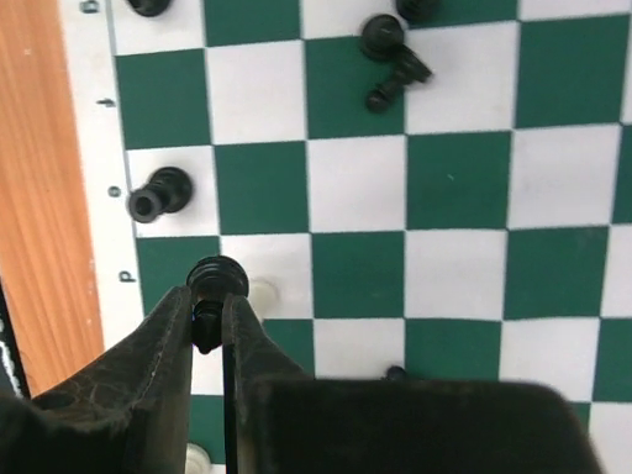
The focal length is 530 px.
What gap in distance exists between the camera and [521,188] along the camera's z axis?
0.695ft

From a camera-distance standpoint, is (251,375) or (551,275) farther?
(551,275)

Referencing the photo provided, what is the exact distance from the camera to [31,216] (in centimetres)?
21.6

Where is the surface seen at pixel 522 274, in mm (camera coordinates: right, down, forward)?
(78, 15, 220)

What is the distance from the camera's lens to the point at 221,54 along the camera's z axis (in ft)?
0.65

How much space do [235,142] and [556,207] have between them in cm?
12.3

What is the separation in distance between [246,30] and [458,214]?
0.350ft

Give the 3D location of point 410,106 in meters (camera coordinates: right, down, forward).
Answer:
(0.034, -0.048, 0.204)

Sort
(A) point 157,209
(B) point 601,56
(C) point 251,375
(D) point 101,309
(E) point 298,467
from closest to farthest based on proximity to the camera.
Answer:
(E) point 298,467
(C) point 251,375
(A) point 157,209
(B) point 601,56
(D) point 101,309

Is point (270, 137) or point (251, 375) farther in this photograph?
point (270, 137)

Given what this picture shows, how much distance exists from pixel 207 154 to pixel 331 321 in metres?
0.09

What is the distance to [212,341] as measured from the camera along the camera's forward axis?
0.470 ft

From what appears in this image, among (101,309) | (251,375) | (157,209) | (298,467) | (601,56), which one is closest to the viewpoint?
(298,467)

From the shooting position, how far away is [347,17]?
196mm

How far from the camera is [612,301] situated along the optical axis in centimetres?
22.3

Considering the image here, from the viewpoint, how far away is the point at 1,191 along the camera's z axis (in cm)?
21.3

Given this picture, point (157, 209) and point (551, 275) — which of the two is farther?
point (551, 275)

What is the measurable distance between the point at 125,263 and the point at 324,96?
0.11 metres

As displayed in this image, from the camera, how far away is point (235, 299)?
13.6cm

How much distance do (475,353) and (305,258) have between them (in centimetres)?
8.0

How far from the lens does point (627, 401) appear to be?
0.767 feet

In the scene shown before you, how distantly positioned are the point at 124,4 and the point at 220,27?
0.04 meters

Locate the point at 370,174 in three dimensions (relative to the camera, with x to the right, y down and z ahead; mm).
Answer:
(20, -24, 211)
